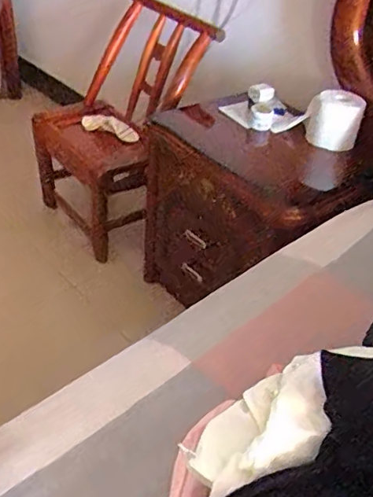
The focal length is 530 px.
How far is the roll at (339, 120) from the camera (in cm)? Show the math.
Endpoints: (342, 89), (323, 149)
True span ≈ 14.4 cm
Span in the image = √((342 − 323)² + (149 − 89)²) = 63 px
Depth = focal length × true span ÷ span in the image = 530 × 14.4 ÷ 63 = 121.1 cm
